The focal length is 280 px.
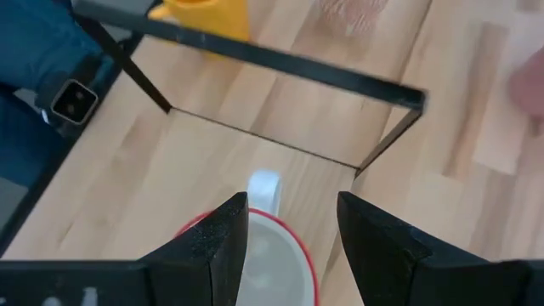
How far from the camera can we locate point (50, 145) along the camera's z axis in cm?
68.6

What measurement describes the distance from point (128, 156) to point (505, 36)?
1.543 feet

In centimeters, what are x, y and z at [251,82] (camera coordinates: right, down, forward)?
(-2.1, -8.8, 33.8)

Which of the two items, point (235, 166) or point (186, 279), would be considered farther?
point (235, 166)

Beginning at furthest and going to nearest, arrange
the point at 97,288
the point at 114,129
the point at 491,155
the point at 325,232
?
the point at 114,129 → the point at 491,155 → the point at 325,232 → the point at 97,288

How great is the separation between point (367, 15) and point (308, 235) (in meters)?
0.246

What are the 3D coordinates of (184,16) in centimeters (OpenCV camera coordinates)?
(-8.4, -13.7, 27.1)

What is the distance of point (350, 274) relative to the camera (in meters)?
0.268

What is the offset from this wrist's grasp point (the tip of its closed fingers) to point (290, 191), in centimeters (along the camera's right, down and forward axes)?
(0.9, 1.6, 14.2)

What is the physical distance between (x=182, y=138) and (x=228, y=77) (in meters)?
0.110

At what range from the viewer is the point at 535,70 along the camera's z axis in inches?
10.58

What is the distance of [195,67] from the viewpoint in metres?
0.352

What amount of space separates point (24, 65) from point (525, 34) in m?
0.835

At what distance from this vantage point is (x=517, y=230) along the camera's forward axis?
0.866 feet

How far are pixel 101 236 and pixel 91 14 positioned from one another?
240 millimetres

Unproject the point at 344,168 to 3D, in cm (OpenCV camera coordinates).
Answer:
(7.0, 1.3, 25.2)

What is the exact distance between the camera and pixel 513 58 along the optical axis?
0.314 m

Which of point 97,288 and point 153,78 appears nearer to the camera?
point 97,288

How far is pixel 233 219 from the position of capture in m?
0.079

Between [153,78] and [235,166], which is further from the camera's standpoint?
[153,78]

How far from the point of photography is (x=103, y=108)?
34.8cm

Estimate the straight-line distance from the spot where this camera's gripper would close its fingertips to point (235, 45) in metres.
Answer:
0.084

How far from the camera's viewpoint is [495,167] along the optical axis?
28.2 centimetres

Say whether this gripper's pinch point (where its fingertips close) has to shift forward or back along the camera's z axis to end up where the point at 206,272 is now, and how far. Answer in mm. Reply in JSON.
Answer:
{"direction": "back", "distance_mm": 53}

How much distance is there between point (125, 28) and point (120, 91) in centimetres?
23.2

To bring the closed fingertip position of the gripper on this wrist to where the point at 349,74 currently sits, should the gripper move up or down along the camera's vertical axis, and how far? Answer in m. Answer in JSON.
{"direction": "up", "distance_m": 0.056}

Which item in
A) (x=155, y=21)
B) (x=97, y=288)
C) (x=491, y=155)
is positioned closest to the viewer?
(x=97, y=288)
